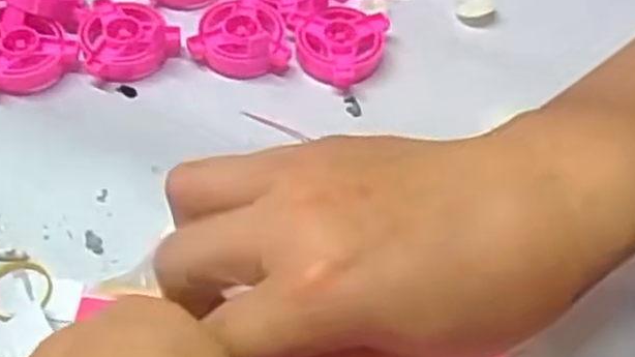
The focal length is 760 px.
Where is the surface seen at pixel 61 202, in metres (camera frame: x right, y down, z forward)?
(-0.123, 0.011, 0.354)

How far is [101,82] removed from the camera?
40.1cm

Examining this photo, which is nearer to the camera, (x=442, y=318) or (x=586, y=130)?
(x=442, y=318)

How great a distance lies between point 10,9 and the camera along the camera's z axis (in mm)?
396

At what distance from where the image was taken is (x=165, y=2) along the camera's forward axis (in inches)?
17.21

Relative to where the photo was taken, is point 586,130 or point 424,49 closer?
point 586,130

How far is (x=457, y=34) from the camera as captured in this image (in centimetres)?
45.7

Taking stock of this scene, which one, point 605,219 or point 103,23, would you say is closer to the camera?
point 605,219

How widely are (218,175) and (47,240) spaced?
0.146m

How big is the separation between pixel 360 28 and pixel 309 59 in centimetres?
3.4

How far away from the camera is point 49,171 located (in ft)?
1.200

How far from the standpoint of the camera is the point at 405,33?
44.7cm

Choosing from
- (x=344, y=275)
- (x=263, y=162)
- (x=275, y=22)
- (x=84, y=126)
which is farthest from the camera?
(x=275, y=22)

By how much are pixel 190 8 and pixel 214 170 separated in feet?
0.750

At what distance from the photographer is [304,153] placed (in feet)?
0.767

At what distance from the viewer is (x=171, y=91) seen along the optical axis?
1.327ft

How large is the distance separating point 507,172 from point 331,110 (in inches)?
7.40

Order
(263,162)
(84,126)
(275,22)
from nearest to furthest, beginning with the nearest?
(263,162) → (84,126) → (275,22)

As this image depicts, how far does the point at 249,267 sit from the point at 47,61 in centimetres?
22.8

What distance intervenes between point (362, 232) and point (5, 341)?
0.611ft

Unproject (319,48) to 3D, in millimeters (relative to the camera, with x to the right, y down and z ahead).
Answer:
(0, -71, 417)

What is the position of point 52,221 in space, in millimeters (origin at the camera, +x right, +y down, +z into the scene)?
(-125, 20, 348)

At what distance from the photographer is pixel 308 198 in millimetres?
218
